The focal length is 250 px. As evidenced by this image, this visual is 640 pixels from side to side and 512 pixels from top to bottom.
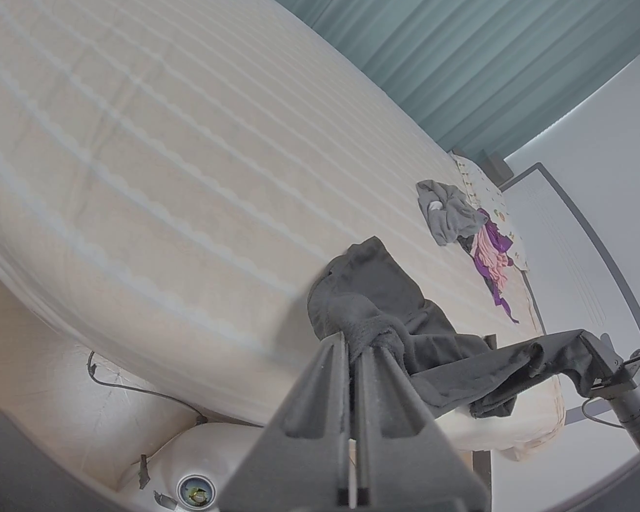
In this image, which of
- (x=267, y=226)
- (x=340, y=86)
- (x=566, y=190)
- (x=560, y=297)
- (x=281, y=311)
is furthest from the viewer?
(x=566, y=190)

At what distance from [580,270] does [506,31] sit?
146.8 cm

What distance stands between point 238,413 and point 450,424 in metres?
0.354

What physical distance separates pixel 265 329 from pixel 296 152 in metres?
0.316

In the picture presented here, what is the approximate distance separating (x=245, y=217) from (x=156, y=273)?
0.130 metres

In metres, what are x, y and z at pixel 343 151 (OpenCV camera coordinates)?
(0.052, -0.241, 0.553)

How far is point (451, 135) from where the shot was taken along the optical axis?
1.578m

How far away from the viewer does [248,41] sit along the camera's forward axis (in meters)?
0.532

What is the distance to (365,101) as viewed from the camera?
0.873 metres

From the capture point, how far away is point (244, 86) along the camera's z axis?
1.430ft

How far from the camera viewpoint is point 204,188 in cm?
30.0

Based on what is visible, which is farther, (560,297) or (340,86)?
(560,297)

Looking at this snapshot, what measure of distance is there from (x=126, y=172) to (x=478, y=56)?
1865 mm

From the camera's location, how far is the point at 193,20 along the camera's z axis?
0.425m

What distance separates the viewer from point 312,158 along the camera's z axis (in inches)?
18.38

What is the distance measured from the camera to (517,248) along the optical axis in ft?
3.463

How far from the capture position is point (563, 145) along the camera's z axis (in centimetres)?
111.3

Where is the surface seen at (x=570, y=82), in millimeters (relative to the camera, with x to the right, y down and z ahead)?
(1745, -1145, 960)

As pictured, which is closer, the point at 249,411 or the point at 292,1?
the point at 249,411

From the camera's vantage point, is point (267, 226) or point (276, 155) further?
point (276, 155)

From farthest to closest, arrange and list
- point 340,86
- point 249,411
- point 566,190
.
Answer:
point 566,190
point 340,86
point 249,411

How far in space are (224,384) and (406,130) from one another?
3.860 ft

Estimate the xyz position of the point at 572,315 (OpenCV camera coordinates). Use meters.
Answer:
(1.088, 0.320, 0.791)
